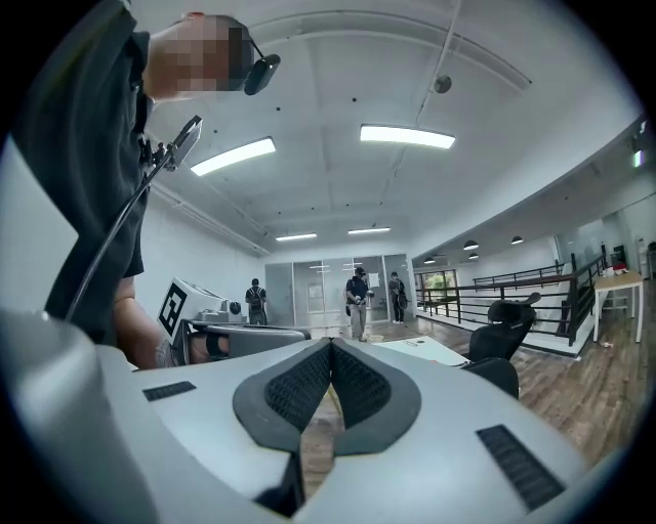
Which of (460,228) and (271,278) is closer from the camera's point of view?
(460,228)

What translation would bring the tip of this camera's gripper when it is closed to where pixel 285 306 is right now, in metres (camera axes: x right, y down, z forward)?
(-1.608, 1.499, 5.034)

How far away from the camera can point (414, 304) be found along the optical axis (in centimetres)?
484.3

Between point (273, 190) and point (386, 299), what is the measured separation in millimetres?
4723

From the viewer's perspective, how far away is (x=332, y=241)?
17.652 feet

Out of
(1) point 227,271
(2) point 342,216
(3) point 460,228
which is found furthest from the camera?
(2) point 342,216

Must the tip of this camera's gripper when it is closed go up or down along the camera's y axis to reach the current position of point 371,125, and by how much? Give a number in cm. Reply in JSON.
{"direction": "up", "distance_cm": 144.3}

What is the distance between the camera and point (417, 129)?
1.247 meters

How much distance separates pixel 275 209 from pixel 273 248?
169.9 cm

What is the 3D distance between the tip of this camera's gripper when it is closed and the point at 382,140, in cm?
199.0

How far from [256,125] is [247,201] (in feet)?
7.249

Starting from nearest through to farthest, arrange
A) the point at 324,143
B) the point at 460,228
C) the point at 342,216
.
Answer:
the point at 324,143 → the point at 460,228 → the point at 342,216

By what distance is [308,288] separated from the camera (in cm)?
521.7

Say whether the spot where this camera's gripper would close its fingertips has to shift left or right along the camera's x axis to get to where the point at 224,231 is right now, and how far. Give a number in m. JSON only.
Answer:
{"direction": "left", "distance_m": 2.437}

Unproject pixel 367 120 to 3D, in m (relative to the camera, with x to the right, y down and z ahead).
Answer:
(0.534, -2.152, 1.844)

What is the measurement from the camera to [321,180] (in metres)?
3.274

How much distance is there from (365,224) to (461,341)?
4388 millimetres

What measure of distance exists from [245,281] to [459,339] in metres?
5.506

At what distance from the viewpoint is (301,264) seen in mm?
5341

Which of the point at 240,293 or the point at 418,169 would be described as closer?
the point at 418,169

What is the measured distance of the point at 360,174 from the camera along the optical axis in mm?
3140

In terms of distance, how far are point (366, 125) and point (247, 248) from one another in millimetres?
4613

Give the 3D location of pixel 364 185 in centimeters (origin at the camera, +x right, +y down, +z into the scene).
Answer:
(78.4, -185.7, 352.8)

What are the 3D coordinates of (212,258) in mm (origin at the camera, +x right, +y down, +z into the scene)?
(-2831, -79, 3156)

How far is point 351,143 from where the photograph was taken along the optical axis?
233.1cm

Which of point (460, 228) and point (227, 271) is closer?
point (460, 228)

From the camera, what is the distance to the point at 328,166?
2855mm
